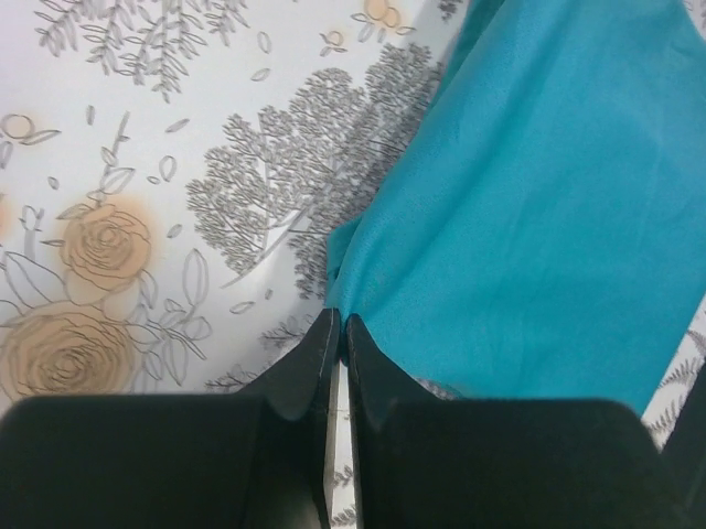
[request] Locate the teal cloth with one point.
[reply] (530,198)
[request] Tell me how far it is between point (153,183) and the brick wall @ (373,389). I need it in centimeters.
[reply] Not found.
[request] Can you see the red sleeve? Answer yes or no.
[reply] No.
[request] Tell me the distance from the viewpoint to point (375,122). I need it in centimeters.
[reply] 18.2
